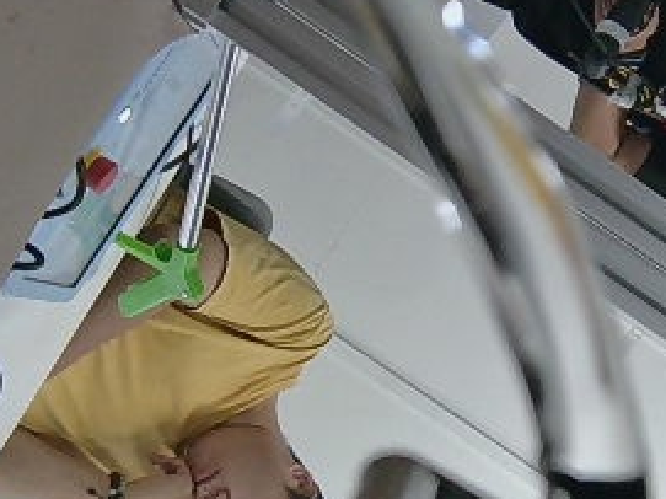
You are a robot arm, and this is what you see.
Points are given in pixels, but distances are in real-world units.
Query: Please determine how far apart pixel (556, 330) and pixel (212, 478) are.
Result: The distance of pixel (556, 330) from pixel (212, 478) is about 58 inches.
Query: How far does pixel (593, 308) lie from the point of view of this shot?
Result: Measured from the camera, pixel (593, 308) is 9 inches away.
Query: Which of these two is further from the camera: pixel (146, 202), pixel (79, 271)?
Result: Between pixel (146, 202) and pixel (79, 271), the object deeper in the scene is pixel (146, 202).
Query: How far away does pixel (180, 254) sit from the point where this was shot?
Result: Along the camera's viewing axis, pixel (180, 254) is 47 inches out.
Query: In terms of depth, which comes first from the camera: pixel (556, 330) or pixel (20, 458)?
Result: When pixel (556, 330) and pixel (20, 458) are compared by distance to the camera, the closer is pixel (556, 330).
